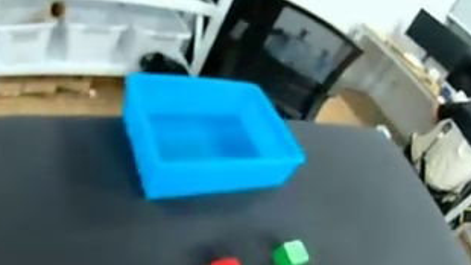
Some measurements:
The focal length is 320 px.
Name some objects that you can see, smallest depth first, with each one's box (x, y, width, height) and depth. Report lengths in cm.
blue plastic bin: [123, 73, 181, 127]; 48.8 cm
white plastic storage bin: [65, 5, 64, 57]; 131.4 cm
white plastic storage bin: [128, 9, 63, 50]; 150.6 cm
black computer monitor: [406, 9, 65, 63]; 219.2 cm

